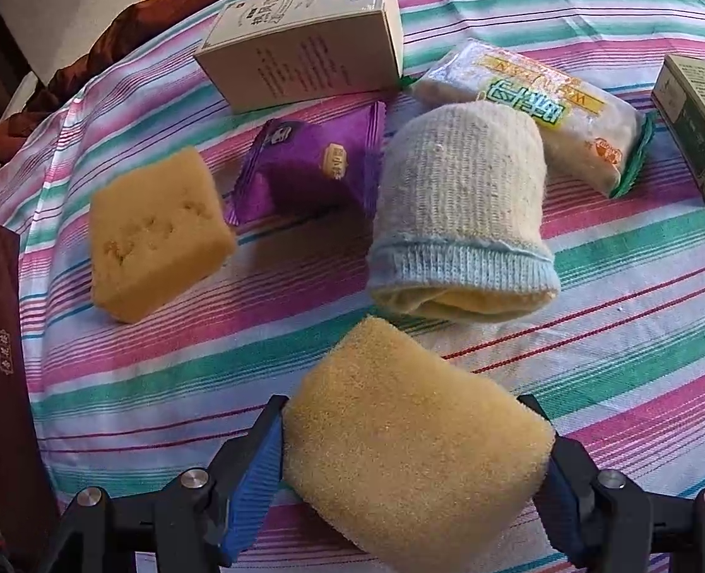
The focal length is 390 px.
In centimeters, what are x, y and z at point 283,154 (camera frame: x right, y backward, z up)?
(-2.6, -13.6, 4.8)

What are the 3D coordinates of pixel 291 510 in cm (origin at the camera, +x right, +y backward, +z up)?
(-2.4, -12.1, -7.9)

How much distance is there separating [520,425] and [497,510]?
0.022 metres

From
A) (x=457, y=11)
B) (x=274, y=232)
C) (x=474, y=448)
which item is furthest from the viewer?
(x=457, y=11)

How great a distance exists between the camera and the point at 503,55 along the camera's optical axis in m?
0.144

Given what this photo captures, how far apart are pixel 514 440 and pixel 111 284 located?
0.157 meters

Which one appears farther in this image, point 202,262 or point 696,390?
point 202,262

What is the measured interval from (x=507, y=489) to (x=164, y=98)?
0.295 meters

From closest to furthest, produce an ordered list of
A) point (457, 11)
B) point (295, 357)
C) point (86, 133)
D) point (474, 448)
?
point (474, 448) < point (295, 357) < point (457, 11) < point (86, 133)

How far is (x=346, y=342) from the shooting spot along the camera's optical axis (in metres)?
0.105

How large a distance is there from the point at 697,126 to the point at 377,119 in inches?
5.63

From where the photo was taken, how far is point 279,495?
0.407ft

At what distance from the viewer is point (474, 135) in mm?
106

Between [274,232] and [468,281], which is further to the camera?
[274,232]

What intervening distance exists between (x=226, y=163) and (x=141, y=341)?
0.097 metres

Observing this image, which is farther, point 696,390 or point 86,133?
point 86,133

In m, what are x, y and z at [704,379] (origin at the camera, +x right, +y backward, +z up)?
(0.124, -0.093, -0.033)

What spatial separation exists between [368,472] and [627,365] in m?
0.094

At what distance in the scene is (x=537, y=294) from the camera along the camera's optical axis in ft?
0.320

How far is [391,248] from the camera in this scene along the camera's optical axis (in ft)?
0.353

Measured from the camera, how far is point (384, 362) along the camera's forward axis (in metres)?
0.098

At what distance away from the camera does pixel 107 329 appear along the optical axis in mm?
174

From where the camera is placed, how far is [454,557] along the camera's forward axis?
0.074 metres
